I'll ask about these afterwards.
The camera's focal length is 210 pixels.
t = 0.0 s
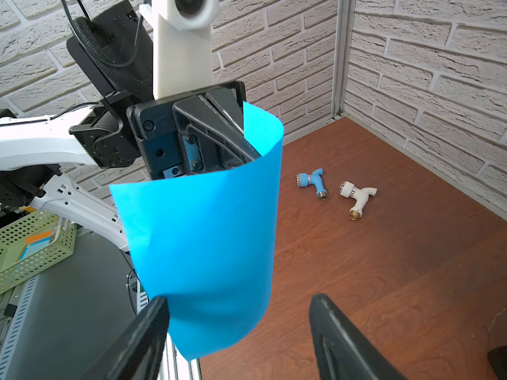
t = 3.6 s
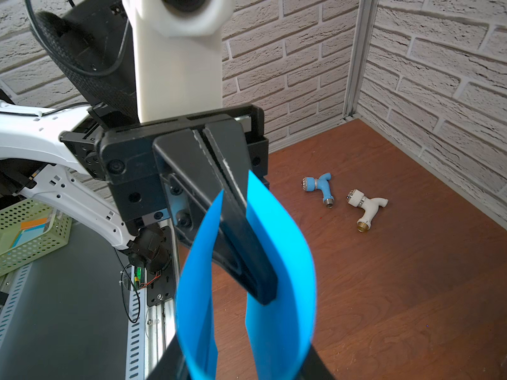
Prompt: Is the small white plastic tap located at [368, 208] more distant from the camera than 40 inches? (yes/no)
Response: no

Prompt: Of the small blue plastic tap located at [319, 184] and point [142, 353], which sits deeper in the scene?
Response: I'd go with the small blue plastic tap located at [319, 184].

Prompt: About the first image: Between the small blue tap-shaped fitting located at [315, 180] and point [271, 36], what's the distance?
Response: About 16.5 inches apart.

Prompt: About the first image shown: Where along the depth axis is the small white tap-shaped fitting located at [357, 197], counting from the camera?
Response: Depth: 22.4 inches.

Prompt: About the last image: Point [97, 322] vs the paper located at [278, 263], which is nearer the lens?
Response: The paper located at [278, 263] is the nearer one.

